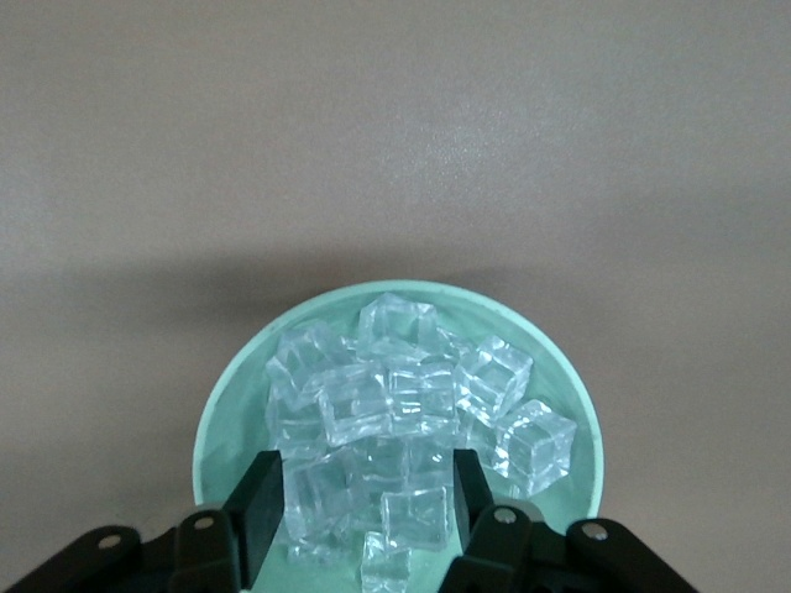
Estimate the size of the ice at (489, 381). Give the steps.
Actual size ≈ 2.8 cm
Edge pixels: (471, 413), (510, 346)
Size in pixels = √((510 − 471)² + (413 − 346)²) = 78 px
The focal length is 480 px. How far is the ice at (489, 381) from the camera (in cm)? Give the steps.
Distance = focal length × actual size ÷ size in pixels = 480 × 2.8 ÷ 78 = 17.2 cm
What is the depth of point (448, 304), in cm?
16.0
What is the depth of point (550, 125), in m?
0.19
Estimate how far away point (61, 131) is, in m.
0.19
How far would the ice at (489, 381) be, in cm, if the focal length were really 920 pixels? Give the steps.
Distance = focal length × actual size ÷ size in pixels = 920 × 2.8 ÷ 78 = 33.0 cm
